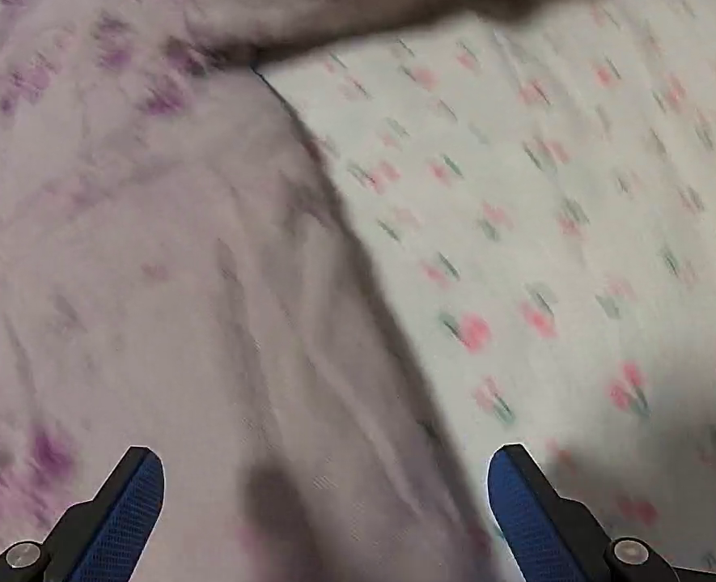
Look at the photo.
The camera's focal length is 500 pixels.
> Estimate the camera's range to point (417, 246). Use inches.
7.7
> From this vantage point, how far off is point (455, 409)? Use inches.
6.4
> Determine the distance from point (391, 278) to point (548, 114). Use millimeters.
107
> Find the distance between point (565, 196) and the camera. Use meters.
0.186
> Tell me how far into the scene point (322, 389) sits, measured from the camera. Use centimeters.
16.2
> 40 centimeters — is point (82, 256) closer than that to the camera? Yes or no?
yes
